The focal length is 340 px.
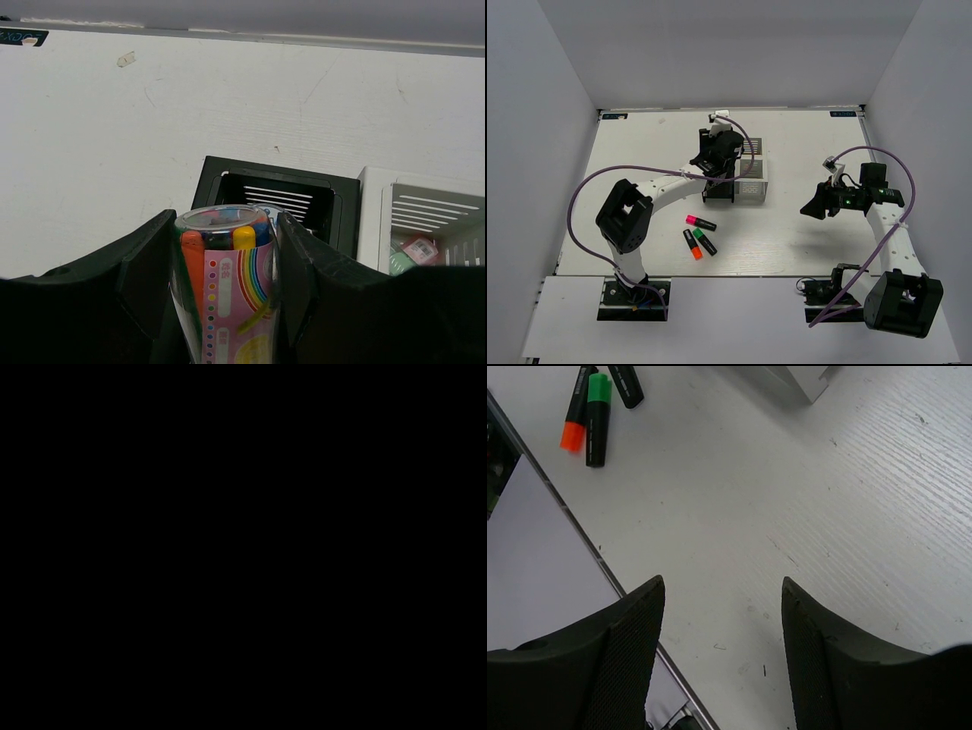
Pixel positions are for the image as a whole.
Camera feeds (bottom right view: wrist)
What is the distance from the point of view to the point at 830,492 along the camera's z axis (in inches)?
10.51

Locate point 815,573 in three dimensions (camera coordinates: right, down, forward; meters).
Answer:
(0.068, 0.021, 0.270)

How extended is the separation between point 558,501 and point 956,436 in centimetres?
43.1

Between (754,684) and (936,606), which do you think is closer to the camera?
(936,606)

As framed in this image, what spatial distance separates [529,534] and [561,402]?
181 mm

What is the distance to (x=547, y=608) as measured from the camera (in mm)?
435

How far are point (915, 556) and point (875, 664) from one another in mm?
214

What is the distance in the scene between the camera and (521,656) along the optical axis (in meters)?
0.07

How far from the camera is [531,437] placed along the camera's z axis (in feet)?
1.57

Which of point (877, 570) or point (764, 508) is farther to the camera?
point (764, 508)

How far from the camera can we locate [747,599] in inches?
11.75

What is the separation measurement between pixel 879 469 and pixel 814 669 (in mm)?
207

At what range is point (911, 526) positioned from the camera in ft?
0.78

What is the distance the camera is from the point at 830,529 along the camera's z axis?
0.870 feet

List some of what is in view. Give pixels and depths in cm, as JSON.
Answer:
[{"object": "white wooden table", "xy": [850, 507], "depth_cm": 25.9}]

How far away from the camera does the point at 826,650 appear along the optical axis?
0.248 ft

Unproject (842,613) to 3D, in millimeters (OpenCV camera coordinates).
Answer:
(86, 50, 258)
